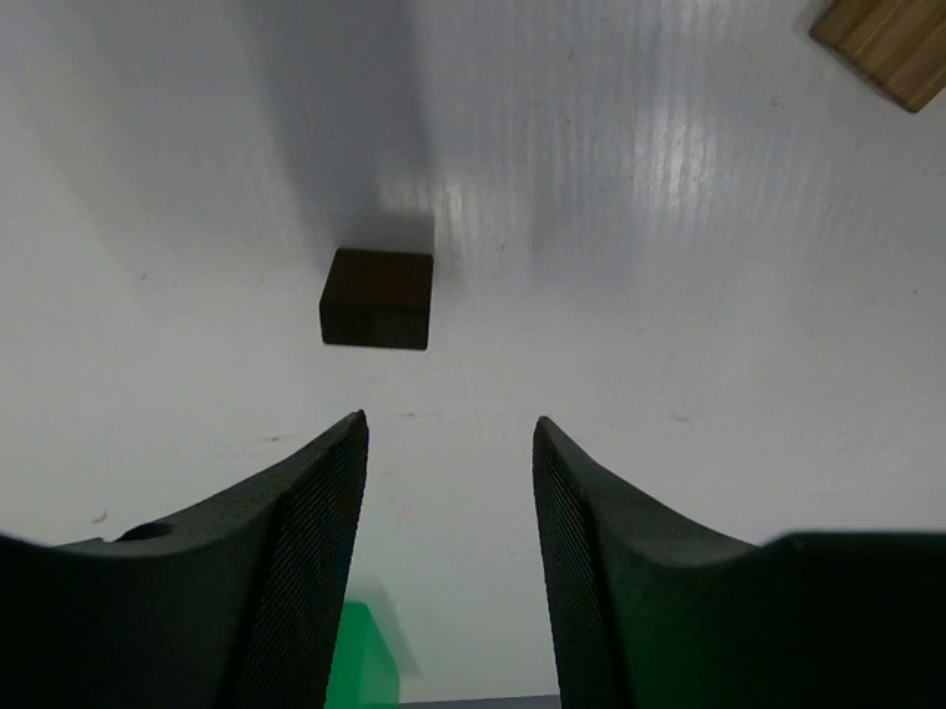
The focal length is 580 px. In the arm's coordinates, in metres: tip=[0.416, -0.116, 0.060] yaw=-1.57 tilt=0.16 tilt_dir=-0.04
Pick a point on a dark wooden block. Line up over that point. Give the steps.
Dark wooden block: at (376, 296)
Where the gripper would land: (453, 305)
Gap right in the picture ≈ -0.021 m
Gap up in the picture ≈ 0.019 m
Picture right, in the arm's axes = (cos(yaw), sin(yaw)) = (cos(-1.57), sin(-1.57)) = (0.001, -1.000)
Picture up, in the arm's axes = (-sin(yaw), cos(yaw)) = (1.000, 0.001)
Move = gap right × picture right + gap up × picture up = -0.021 × (0.001, -1.000) + 0.019 × (1.000, 0.001) = (0.019, 0.021) m
Target = tip + move = (0.416, -0.116) + (0.019, 0.021) = (0.435, -0.095) m
Length of the move = √(0.019² + 0.021²) = 0.028 m
Lined up before the move (within 0.02 m)? 0.028 ≥ 0.02, so no
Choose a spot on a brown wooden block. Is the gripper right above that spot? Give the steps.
Brown wooden block: at (892, 40)
Where the gripper would land: (453, 305)
Gap right in the picture ≈ 0.098 m
Gap up in the picture ≈ 0.081 m
Picture right, in the arm's axes = (cos(yaw), sin(yaw)) = (cos(-1.57), sin(-1.57)) = (0.001, -1.000)
Picture up, in the arm's axes = (-sin(yaw), cos(yaw)) = (1.000, 0.001)
Move = gap right × picture right + gap up × picture up = 0.098 × (0.001, -1.000) + 0.081 × (1.000, 0.001) = (0.081, -0.098) m
Target = tip + move = (0.416, -0.116) + (0.081, -0.098) = (0.497, -0.214) m
Length of the move = √(0.081² + (-0.098)²) = 0.127 m
Lined up (within 0.02 m)? 0.127 ≥ 0.02, so no
